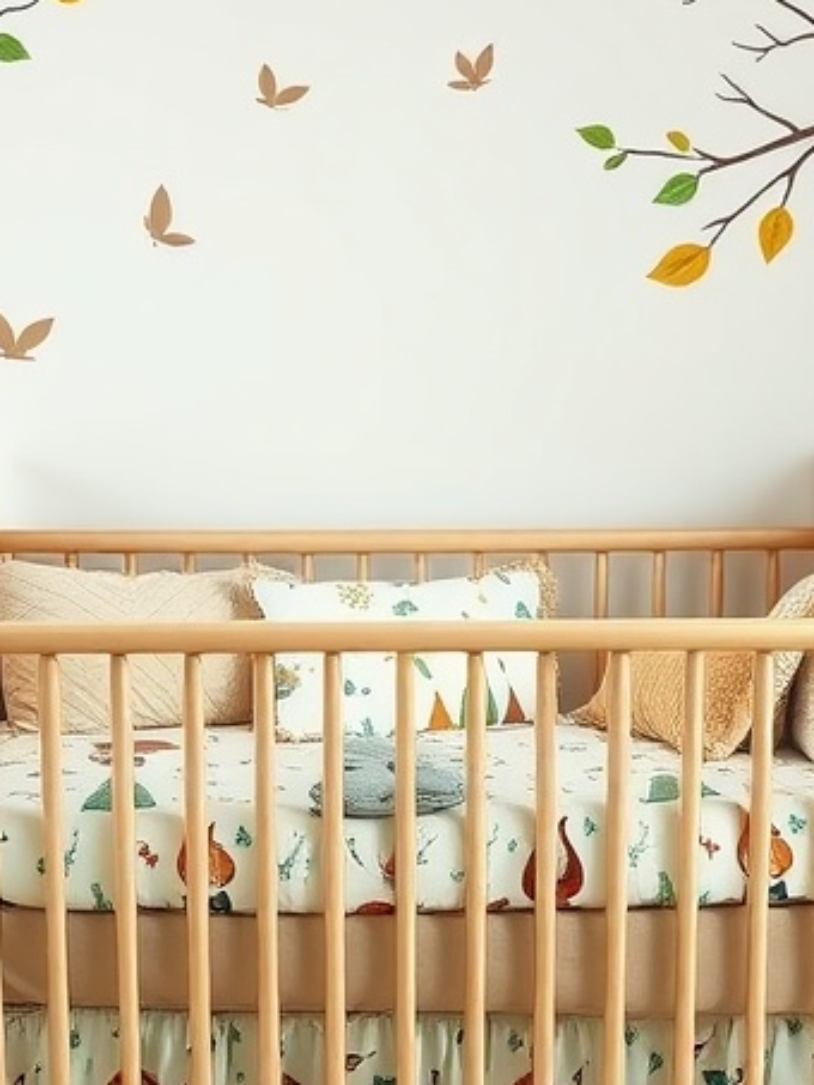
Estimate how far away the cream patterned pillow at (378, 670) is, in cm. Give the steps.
Opposite edges: (253, 600), (553, 589)
True size ~ 39.5 cm
Size in pixels = sqrt((553 - 253)**2 + (600 - 589)**2) = 300 px
Focal length ~ 2190 px
Distance from the camera = focal length * true size / size in pixels = 2190 * 39.5 / 300 = 288.4 cm
